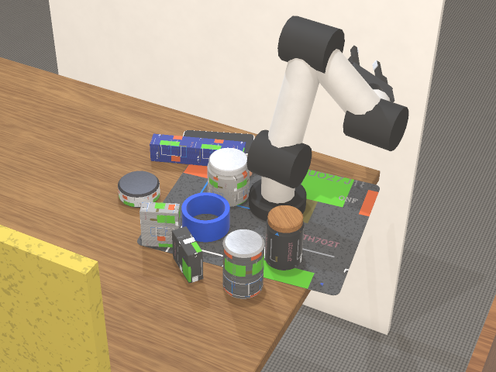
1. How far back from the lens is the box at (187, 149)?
1.9 m
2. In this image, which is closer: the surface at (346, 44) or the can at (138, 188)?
The can at (138, 188)
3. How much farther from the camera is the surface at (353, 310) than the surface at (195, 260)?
1.0 m
